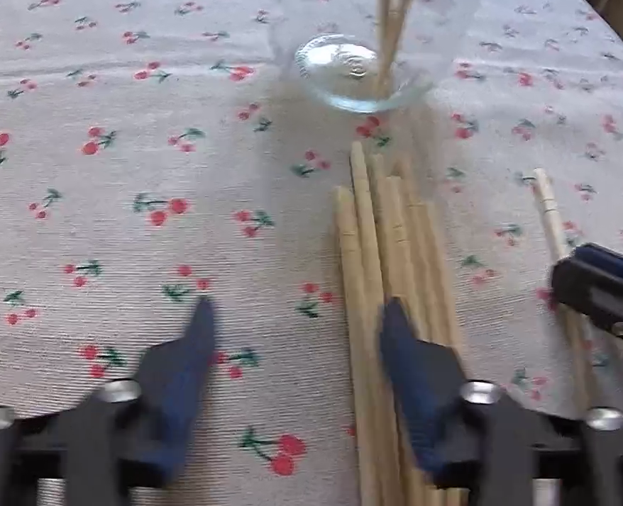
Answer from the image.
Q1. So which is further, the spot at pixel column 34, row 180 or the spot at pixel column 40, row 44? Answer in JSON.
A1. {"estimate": "spot at pixel column 40, row 44"}

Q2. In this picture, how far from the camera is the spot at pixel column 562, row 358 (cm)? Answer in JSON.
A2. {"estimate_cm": 14.1}

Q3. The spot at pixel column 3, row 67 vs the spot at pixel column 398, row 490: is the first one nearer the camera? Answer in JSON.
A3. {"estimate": false}

